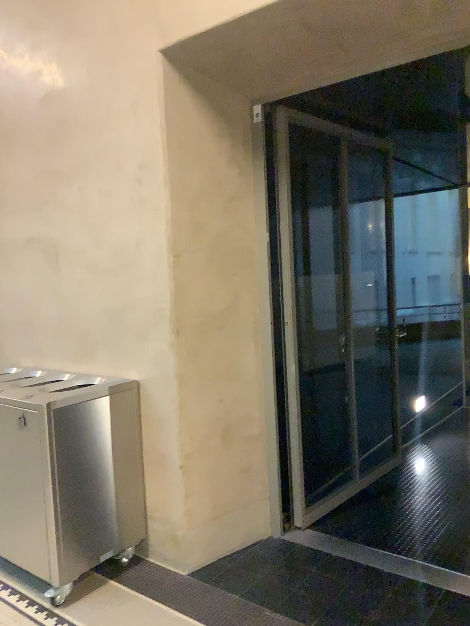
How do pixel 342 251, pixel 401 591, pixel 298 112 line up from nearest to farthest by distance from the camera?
pixel 401 591
pixel 298 112
pixel 342 251

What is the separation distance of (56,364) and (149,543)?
4.01 ft

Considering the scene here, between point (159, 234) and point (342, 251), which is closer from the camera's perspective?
point (159, 234)

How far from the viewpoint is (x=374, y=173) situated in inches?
155

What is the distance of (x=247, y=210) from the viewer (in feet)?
9.74

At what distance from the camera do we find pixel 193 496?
2.77 m

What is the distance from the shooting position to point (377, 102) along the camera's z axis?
364cm

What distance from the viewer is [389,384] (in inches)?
162

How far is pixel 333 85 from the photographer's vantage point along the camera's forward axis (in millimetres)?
3053

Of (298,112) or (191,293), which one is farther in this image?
(298,112)

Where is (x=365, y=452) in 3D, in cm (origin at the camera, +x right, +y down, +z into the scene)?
(97, 109, 386)

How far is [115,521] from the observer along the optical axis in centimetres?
284

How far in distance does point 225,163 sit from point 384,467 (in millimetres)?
2600

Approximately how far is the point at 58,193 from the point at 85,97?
0.58 meters

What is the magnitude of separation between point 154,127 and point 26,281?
4.80 feet

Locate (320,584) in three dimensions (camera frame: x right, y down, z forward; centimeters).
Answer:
(43, 138, 257)

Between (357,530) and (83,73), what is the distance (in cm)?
310

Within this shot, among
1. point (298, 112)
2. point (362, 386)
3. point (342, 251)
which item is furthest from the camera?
point (362, 386)

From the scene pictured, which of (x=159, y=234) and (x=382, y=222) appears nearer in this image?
(x=159, y=234)

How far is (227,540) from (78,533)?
844 millimetres

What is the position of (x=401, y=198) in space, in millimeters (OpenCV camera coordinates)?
(1289, -833, 4000)

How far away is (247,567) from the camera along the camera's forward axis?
2.74 m

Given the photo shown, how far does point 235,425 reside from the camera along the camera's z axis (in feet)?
9.65
